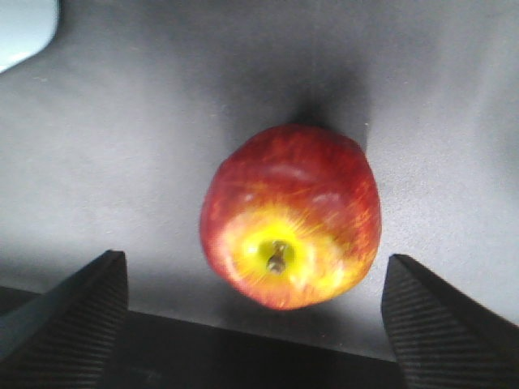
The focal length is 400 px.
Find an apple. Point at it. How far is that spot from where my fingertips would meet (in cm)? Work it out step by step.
Where the fingertips would meet: at (260, 284), depth: about 12.0 cm
Apple: at (290, 215), depth: about 13.7 cm
Ahead = object depth - fingertip depth = 13.7 - 12.0 = 1.7 cm
Right of the fingertips: about 1.0 cm
Down from the fingertips: about -1.9 cm
Straight-line distance = sqrt(ahead^2 + right^2 + down^2) = sqrt(1.7^2 + 1.0^2 + (-1.9)^2) = 2.7 cm
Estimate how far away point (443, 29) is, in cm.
18.2
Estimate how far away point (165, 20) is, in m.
0.21
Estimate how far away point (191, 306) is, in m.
0.27
